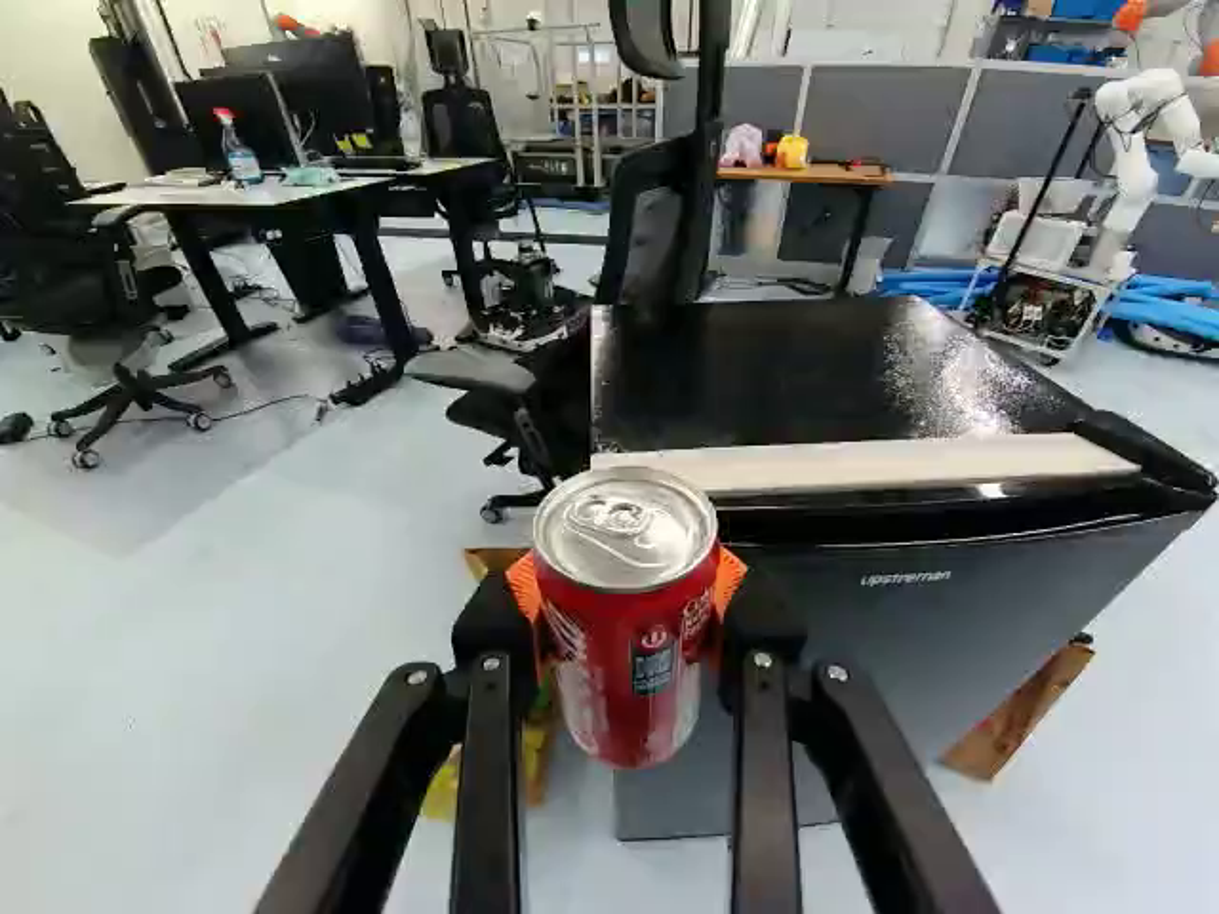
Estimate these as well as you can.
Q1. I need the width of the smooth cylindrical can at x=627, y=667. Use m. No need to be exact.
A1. Roughly 0.05 meters.

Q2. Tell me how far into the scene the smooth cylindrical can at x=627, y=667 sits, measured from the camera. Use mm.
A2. The camera is 140 millimeters from the smooth cylindrical can at x=627, y=667.

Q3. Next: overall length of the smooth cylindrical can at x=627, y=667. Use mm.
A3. About 110 millimeters, I think.

